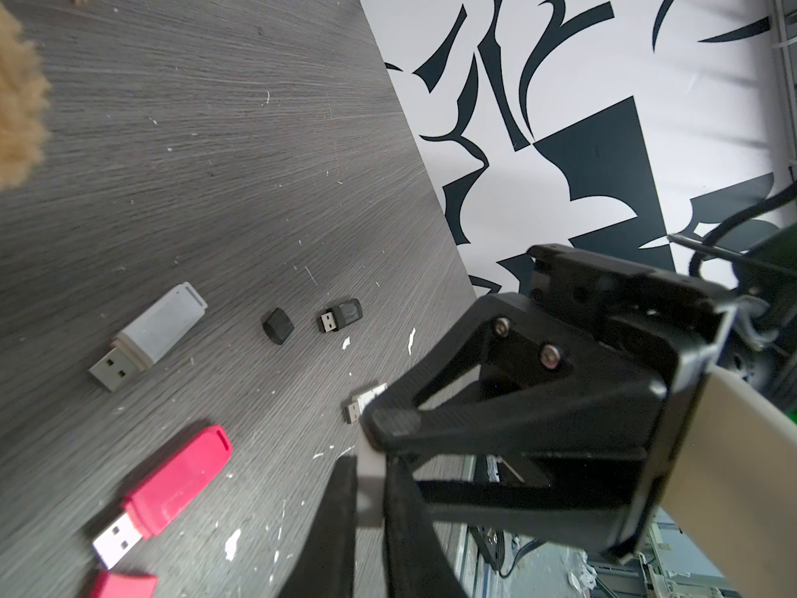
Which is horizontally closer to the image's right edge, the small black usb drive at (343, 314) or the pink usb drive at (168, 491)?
The small black usb drive

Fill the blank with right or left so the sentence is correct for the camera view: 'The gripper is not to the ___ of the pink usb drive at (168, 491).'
Left

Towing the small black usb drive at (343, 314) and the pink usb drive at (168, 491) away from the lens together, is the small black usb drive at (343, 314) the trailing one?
No

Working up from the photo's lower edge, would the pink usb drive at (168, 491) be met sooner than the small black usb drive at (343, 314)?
Yes

